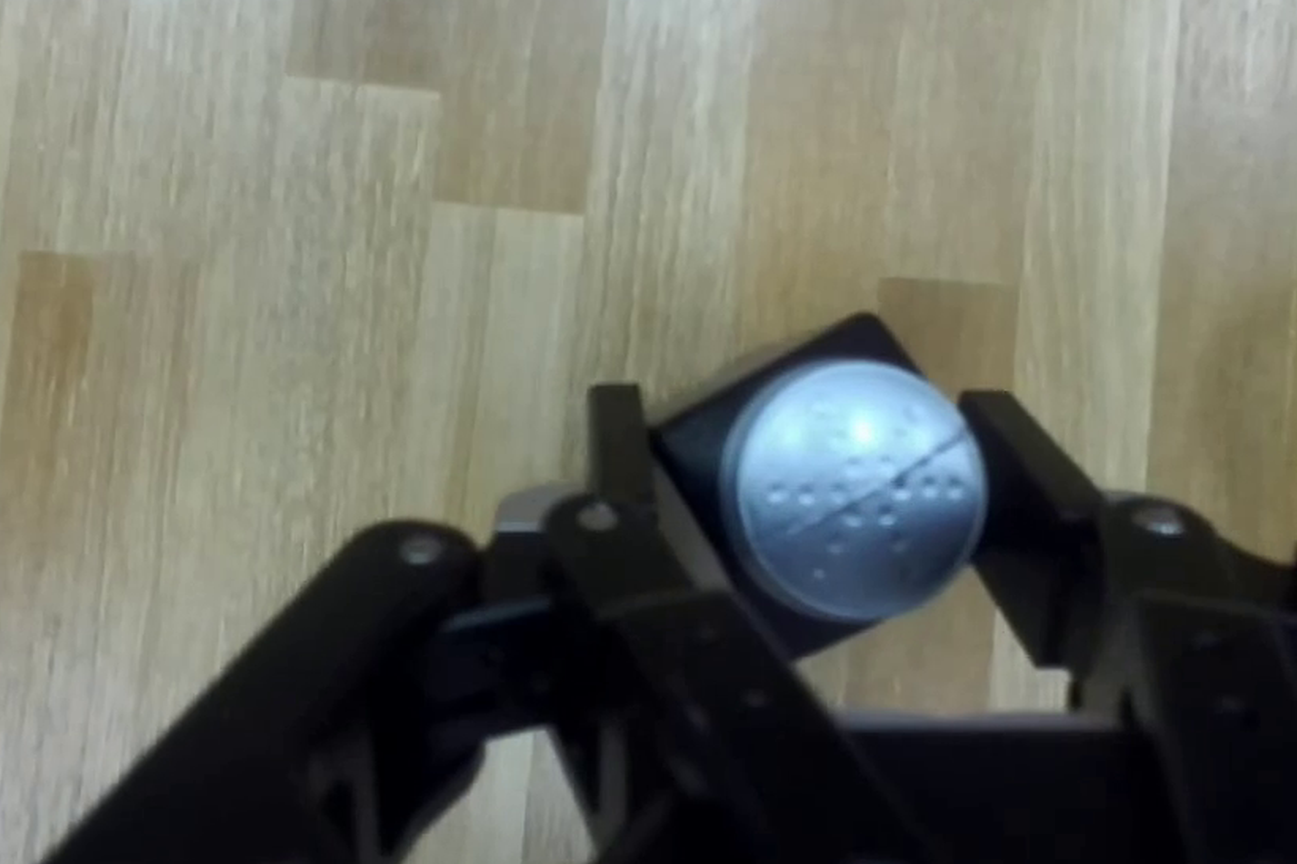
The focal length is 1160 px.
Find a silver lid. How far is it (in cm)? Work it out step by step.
Pixel: (856, 475)
Endpoints: (722, 492), (986, 492)
Apparent size = 986 − 722 = 264 px
Real size ≈ 3.2 cm
Depth = focal length × real size / apparent size = 1160 × 3.2 / 264 = 14.1 cm
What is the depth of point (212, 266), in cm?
19.5
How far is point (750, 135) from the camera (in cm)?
20.9
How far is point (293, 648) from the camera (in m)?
0.10
